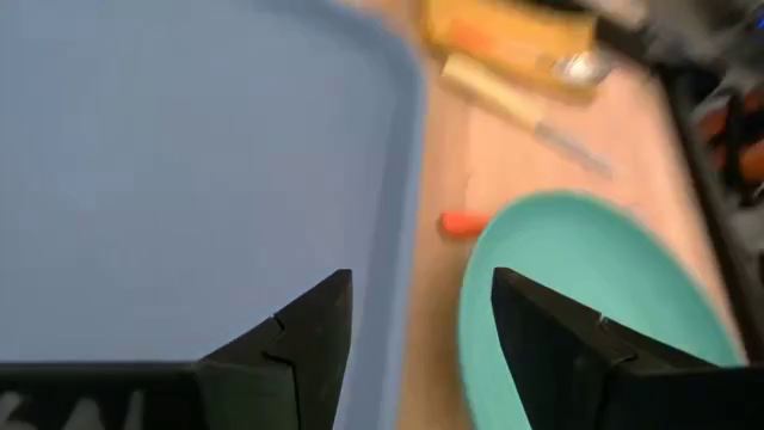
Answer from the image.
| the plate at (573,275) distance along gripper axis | 165 millimeters |
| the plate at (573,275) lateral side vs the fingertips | Right |
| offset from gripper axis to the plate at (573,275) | 136 millimeters right, 90 millimeters down |
